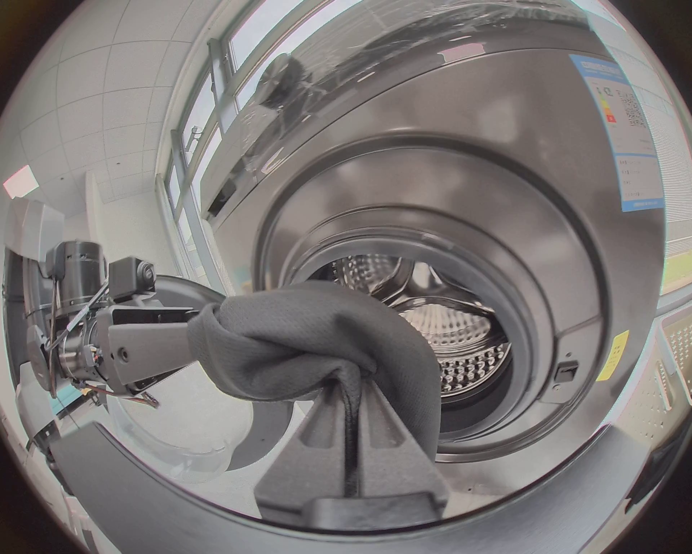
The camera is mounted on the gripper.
Work out how far the surface at (x=212, y=129) is from the camera's viewpoint. Use a full sentence.

The surface at (x=212, y=129) has a depth from the camera of 1203 mm.

Is the surface at (x=417, y=240) in excess of 80 mm from the lens?

Yes

Out of the surface at (x=491, y=268) and the surface at (x=479, y=165), which is closer in? Use a full sentence.

Out of the surface at (x=491, y=268) and the surface at (x=479, y=165), closest to the camera is the surface at (x=479, y=165).

